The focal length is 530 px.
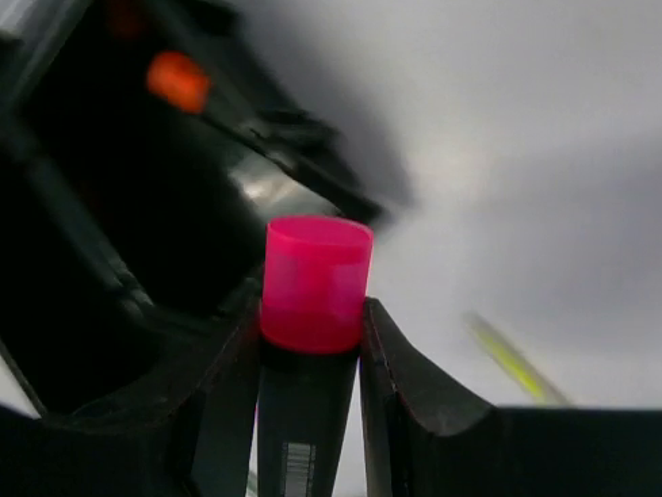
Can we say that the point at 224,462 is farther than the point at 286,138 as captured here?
No

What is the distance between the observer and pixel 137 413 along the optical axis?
7.0cm

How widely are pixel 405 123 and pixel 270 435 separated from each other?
18.3 cm

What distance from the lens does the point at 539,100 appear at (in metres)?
0.247

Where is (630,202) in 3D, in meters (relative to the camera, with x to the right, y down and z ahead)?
(0.137, -0.021, 0.241)

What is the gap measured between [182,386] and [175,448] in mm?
24

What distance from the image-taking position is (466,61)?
0.256m

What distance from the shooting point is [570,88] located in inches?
9.49

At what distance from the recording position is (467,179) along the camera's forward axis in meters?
0.268

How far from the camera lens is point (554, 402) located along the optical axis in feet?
0.896

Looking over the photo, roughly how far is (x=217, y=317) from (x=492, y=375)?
15.3 centimetres

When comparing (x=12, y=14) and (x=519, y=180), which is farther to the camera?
(x=12, y=14)

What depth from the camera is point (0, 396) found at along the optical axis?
46.5cm

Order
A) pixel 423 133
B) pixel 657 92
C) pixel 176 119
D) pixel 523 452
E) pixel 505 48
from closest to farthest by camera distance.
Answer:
pixel 523 452, pixel 657 92, pixel 505 48, pixel 423 133, pixel 176 119

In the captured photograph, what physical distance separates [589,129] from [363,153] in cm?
11.1

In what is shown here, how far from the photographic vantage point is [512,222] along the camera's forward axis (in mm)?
264

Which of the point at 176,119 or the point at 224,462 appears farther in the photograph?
the point at 176,119

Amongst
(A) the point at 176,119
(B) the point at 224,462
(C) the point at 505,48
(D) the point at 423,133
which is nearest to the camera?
(B) the point at 224,462

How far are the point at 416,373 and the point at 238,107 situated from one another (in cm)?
17.2

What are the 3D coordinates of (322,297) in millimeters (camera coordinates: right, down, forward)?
(-2, 11, 121)

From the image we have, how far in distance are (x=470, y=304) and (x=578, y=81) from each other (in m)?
0.120

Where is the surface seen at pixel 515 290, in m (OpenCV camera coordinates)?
(0.094, 0.021, 0.270)

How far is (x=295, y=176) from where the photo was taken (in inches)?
9.45
